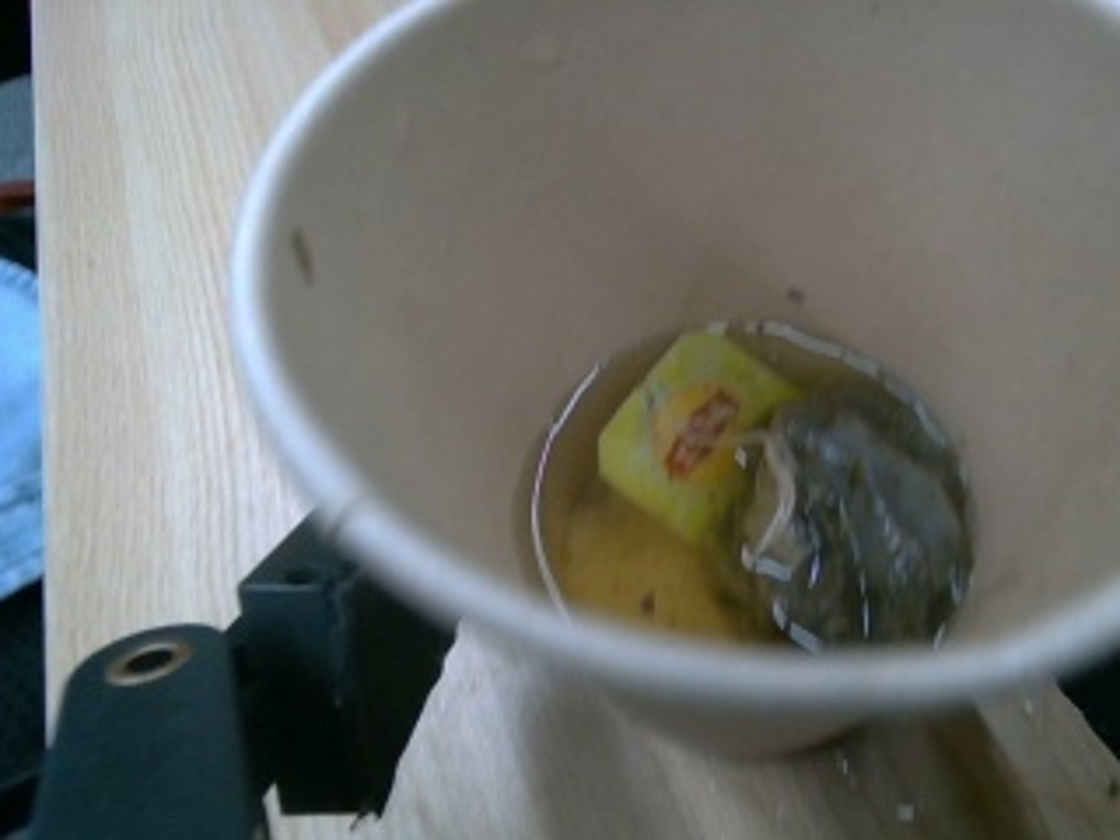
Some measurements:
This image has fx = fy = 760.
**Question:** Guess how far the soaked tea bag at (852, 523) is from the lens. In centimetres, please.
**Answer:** 9.3cm.

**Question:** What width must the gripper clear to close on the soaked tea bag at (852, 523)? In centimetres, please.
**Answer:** 2.7cm.

